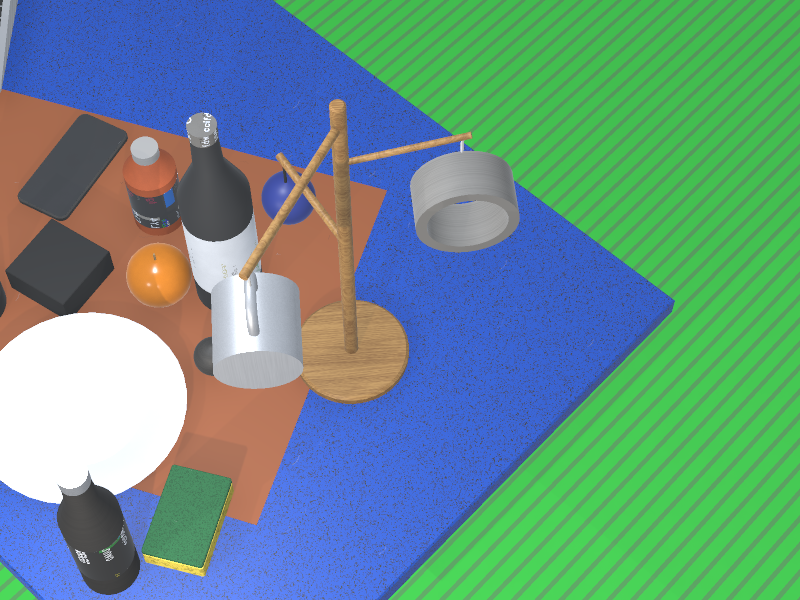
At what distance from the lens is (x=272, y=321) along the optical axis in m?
1.396

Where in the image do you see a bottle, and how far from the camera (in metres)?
(95,530), 1.525 metres

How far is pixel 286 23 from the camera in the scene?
2031 millimetres

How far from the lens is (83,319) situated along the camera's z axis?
5.898ft

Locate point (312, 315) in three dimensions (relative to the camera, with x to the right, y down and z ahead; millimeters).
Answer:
(-97, 17, 1801)

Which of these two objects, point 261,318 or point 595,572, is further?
point 595,572

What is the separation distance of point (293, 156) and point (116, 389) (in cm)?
36.2

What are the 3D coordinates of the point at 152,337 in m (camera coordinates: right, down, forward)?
(-0.272, 0.041, 1.785)

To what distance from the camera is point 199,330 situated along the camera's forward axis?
5.931ft

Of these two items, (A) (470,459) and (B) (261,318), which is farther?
(A) (470,459)

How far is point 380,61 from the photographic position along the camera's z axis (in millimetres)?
2997

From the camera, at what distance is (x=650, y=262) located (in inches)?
109.26

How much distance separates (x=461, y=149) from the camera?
1475mm

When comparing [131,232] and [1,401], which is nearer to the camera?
[1,401]

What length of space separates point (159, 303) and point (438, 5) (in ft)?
4.707

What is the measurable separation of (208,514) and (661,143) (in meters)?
1.490

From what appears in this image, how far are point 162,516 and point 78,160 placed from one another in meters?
0.481

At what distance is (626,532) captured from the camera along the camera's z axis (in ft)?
8.285
